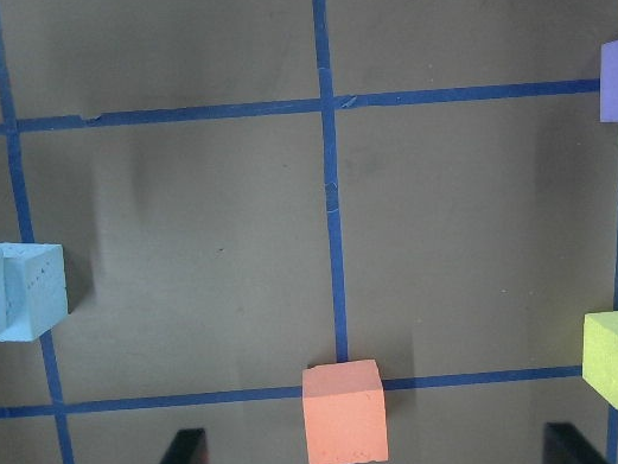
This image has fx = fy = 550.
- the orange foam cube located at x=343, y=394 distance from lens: 16 in
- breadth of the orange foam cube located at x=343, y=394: 2 in
